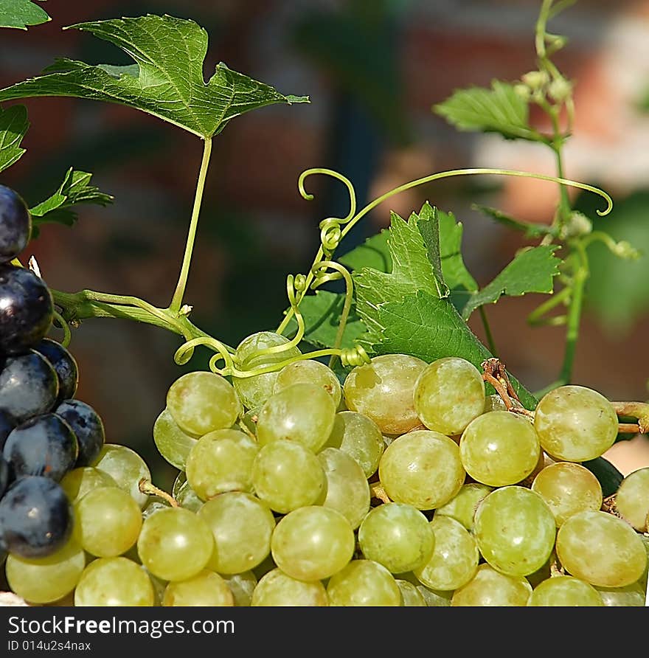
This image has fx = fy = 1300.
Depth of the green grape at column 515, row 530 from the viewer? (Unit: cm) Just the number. 26.7
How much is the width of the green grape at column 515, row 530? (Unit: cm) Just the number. 1.9
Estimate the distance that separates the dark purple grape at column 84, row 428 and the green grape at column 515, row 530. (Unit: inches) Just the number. 3.6
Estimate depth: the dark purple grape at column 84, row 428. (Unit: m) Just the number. 0.271
